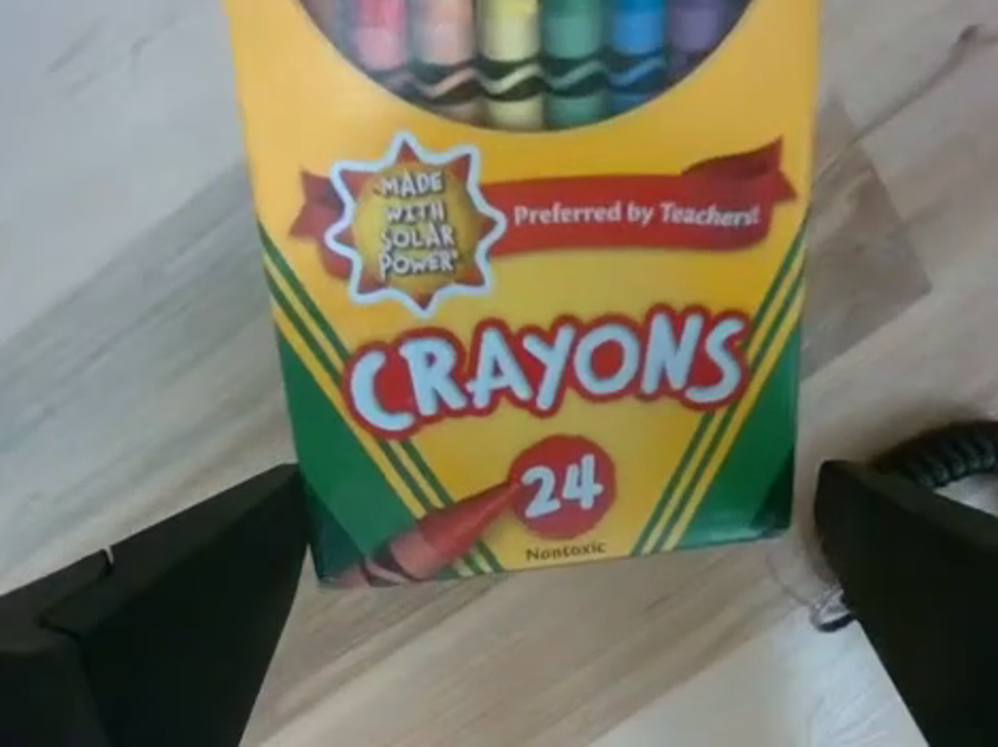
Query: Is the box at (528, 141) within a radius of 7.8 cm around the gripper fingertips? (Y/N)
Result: Y
